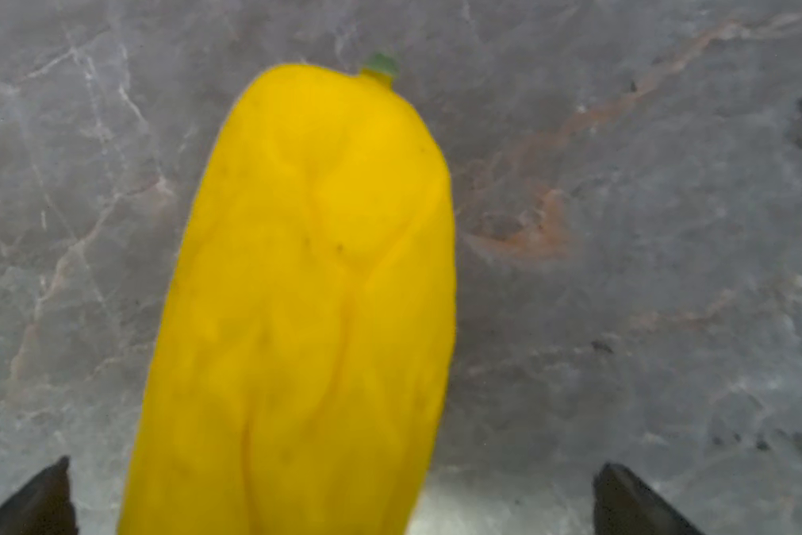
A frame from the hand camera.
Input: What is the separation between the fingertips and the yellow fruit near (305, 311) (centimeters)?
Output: It's 4.5cm.
